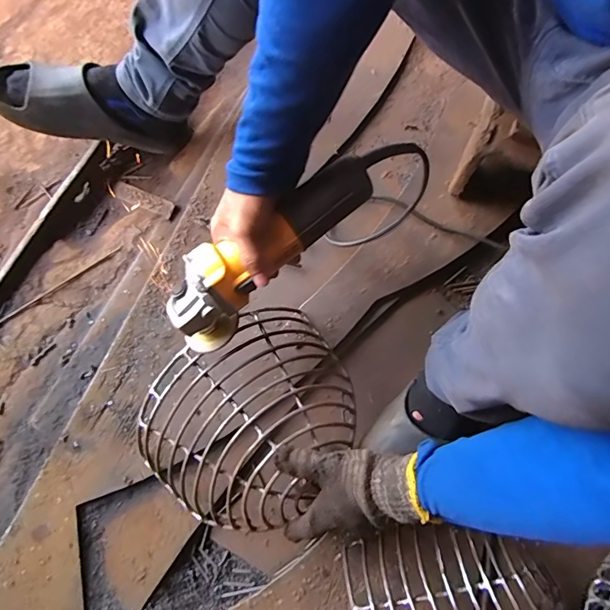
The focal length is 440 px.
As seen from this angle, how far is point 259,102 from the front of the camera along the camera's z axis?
39.3 cm

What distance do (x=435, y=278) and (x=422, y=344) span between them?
0.317 ft

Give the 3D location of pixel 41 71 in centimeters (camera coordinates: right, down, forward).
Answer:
(-35.9, -31.8, 60.7)

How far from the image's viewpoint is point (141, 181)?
72.5 cm

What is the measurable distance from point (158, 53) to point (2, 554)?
2.128 feet

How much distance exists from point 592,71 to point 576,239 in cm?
23.2

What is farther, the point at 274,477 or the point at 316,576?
the point at 316,576

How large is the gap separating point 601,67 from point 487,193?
0.343m

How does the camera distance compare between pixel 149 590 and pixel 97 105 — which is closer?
pixel 149 590

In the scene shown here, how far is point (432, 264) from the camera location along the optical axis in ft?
2.091

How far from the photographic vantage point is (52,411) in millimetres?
616

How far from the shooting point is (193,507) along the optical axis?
21.26 inches

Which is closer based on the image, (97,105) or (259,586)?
(259,586)

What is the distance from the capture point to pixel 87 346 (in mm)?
636

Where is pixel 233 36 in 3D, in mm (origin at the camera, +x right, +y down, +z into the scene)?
(-86, -322, 533)

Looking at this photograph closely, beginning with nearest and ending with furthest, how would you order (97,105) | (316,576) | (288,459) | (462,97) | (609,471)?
(609,471), (288,459), (316,576), (97,105), (462,97)

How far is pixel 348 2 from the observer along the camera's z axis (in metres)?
0.327

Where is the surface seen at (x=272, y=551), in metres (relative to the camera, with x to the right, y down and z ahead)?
(-0.041, 0.313, 0.564)

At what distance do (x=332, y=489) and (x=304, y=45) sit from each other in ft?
1.331

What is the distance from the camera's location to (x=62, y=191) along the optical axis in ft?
2.254

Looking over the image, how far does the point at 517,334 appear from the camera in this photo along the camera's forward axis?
0.803ft

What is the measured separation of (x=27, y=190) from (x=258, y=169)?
522 millimetres

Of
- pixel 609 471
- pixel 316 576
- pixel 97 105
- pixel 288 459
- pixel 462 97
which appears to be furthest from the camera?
pixel 462 97
